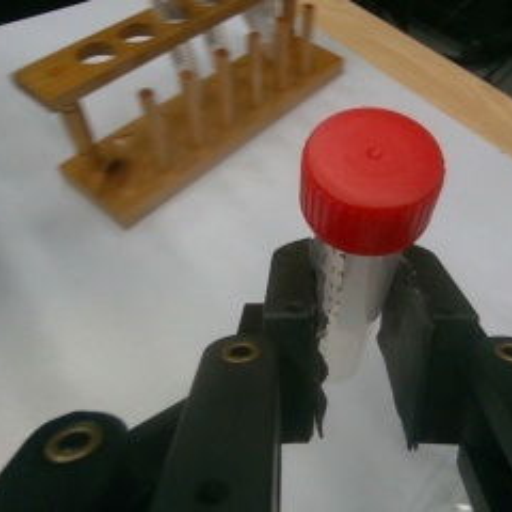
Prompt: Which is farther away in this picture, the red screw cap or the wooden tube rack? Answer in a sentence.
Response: The wooden tube rack is further away.

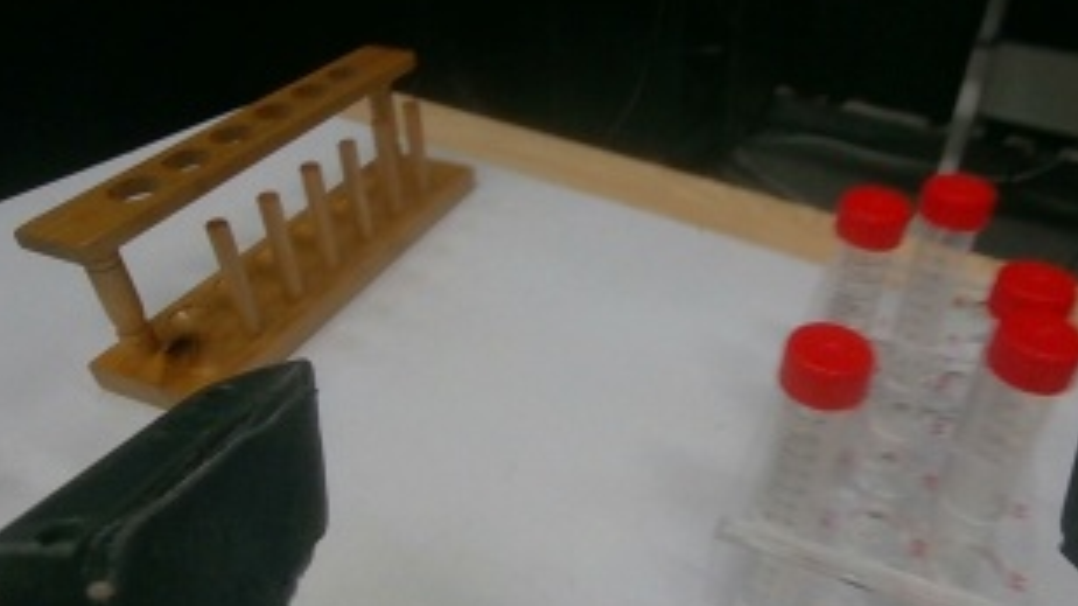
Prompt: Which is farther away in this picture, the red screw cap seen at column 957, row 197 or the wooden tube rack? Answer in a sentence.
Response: The wooden tube rack is further away.

